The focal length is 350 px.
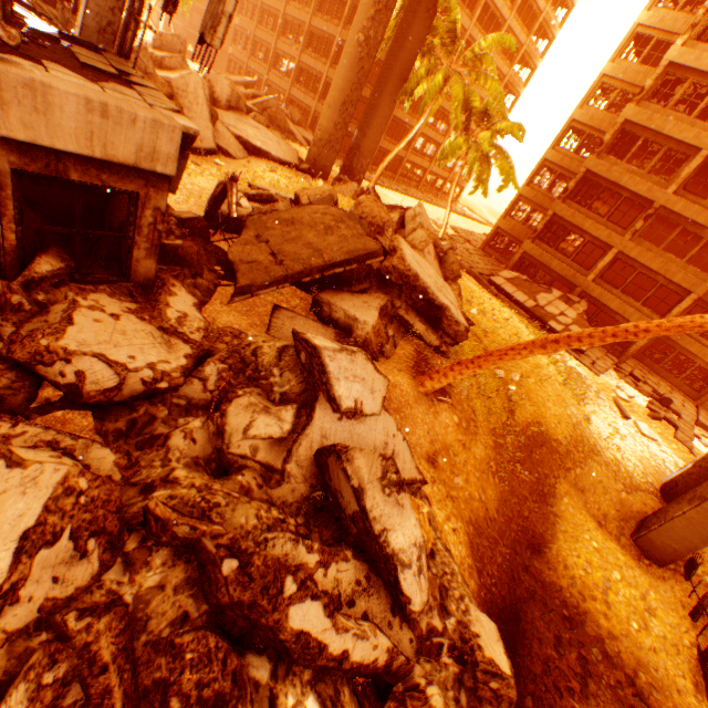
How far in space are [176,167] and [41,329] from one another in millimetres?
2817

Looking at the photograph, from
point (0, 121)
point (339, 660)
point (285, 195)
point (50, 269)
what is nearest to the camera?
point (339, 660)

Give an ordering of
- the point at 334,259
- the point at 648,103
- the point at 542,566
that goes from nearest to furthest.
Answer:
the point at 334,259
the point at 542,566
the point at 648,103

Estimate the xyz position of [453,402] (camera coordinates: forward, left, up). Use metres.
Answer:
(9.38, -2.62, -1.27)

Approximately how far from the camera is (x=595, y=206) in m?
44.2

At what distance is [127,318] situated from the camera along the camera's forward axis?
530 cm

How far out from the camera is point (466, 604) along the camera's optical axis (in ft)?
17.8

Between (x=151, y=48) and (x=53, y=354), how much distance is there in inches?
863

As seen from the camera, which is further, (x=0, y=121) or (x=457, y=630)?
(x=457, y=630)

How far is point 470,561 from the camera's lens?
711cm

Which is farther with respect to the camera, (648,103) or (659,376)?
(659,376)

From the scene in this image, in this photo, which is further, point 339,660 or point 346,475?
point 346,475

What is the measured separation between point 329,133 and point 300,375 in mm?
19384

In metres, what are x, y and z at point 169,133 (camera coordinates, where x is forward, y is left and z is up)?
(4.80, 2.50, 2.99)

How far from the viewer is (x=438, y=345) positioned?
9.86 meters

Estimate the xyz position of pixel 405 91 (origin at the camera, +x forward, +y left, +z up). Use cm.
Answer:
(2081, -302, 1545)

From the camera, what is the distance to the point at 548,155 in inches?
1136

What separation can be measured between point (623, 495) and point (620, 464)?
1213 mm

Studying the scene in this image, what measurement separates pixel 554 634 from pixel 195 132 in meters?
12.5

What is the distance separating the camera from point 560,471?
13.0m

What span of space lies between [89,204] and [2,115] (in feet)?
9.69

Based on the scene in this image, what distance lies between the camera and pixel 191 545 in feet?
10.6

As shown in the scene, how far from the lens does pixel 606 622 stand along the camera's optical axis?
9430 mm
